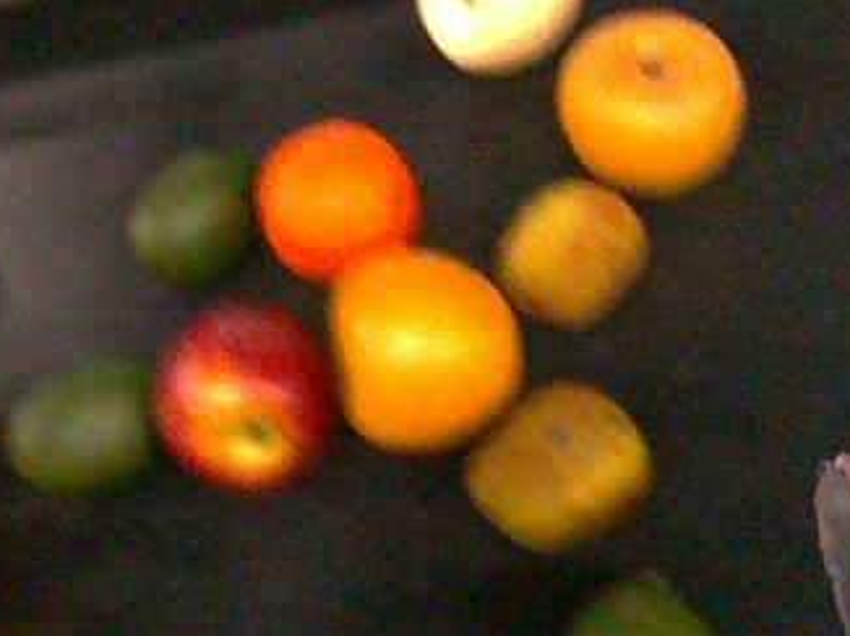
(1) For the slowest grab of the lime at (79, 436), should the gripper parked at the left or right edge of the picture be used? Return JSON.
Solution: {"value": "right"}
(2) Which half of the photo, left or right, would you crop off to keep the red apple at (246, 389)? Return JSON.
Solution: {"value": "right"}
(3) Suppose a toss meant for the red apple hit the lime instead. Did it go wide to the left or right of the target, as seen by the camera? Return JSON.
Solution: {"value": "left"}
